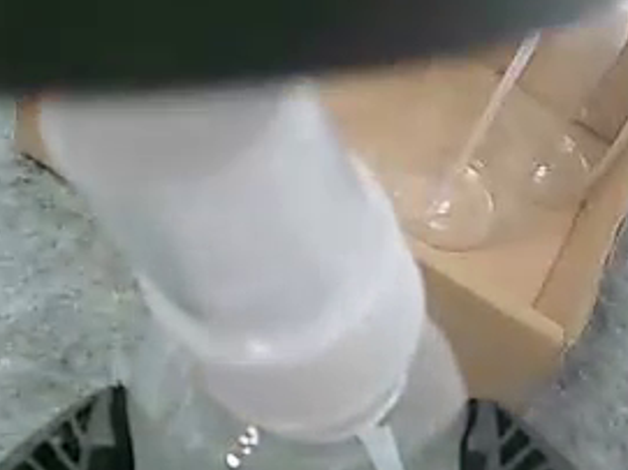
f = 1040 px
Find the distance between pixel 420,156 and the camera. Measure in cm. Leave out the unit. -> 33.8
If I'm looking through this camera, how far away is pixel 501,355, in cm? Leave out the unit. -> 25.3
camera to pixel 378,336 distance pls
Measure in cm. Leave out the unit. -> 10.4
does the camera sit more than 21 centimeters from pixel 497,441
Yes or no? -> No
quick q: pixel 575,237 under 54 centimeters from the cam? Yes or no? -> Yes
